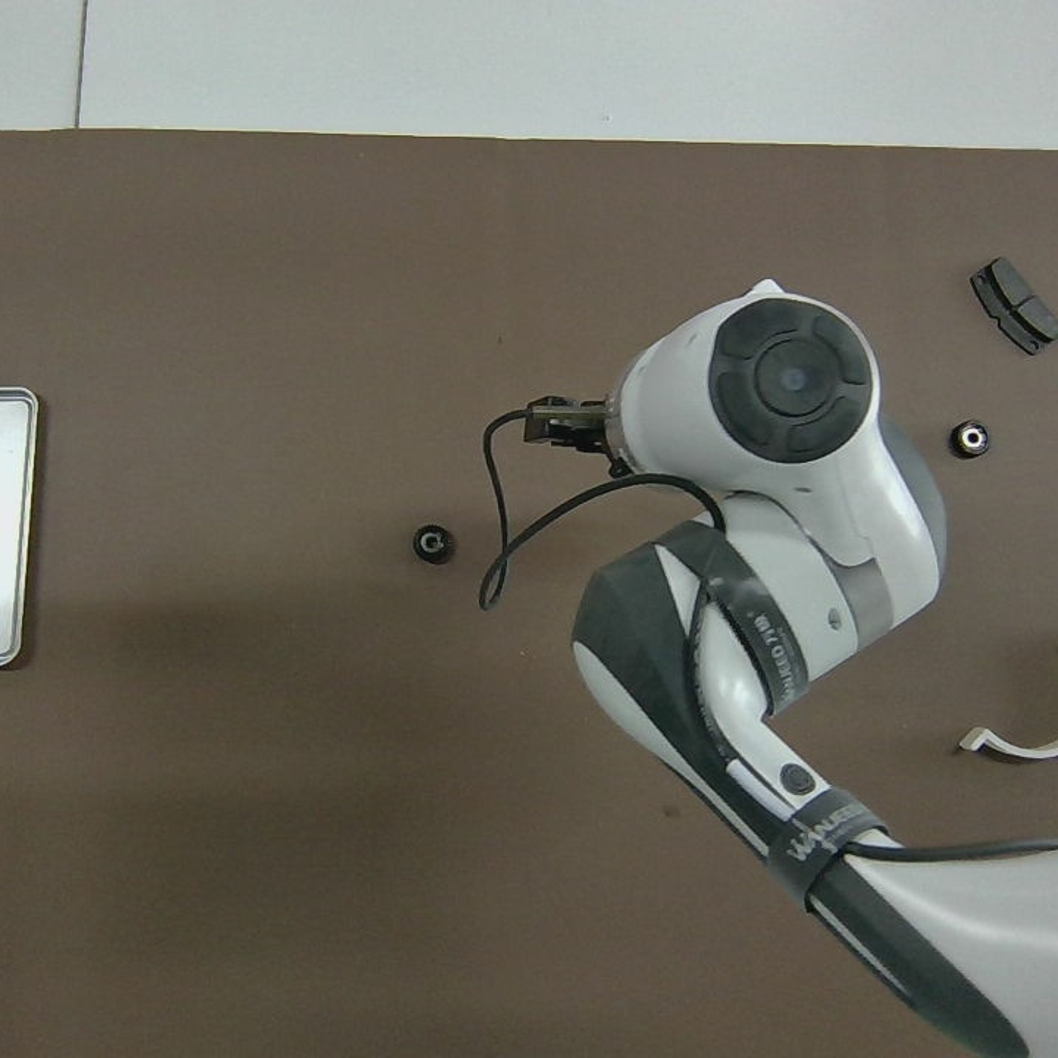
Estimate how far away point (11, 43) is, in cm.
94.1
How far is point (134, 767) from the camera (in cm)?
84.9
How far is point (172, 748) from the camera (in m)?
0.851
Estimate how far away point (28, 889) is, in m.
0.823
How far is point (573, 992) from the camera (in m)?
0.826
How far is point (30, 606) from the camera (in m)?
0.854
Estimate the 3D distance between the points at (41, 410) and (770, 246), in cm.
67.2
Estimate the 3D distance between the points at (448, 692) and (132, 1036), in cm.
37.6
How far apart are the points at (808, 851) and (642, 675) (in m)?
0.099
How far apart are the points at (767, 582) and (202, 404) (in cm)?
59.8
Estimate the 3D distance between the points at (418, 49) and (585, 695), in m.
0.719
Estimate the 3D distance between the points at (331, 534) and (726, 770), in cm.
52.5
